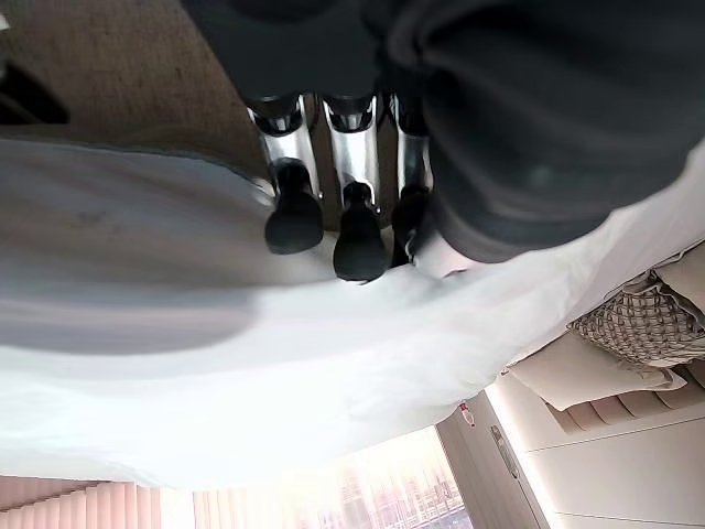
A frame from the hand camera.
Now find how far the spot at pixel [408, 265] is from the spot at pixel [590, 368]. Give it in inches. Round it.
About 52 inches, straight-line.

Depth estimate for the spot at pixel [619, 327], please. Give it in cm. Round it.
Roughly 103 centimetres.

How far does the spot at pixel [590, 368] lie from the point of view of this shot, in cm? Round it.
It's about 121 centimetres away.

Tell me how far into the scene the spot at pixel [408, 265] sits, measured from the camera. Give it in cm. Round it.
Close to 19 centimetres.

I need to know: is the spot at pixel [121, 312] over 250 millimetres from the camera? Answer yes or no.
no

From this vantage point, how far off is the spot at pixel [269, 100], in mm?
I'd estimate 98 millimetres.

